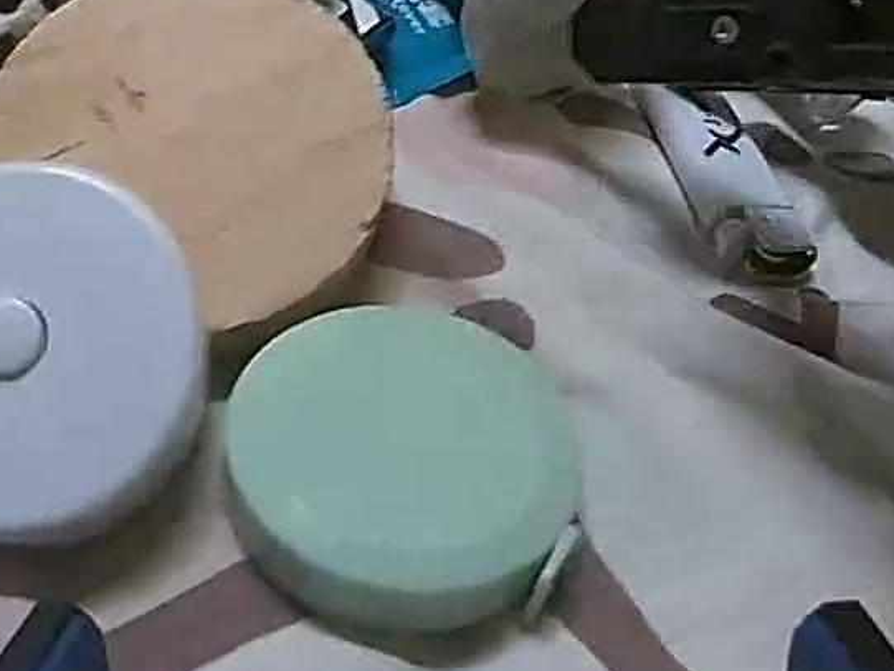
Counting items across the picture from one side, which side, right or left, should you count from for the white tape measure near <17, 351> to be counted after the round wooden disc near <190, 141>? Right.
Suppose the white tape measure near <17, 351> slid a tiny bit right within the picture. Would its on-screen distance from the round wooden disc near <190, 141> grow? No.
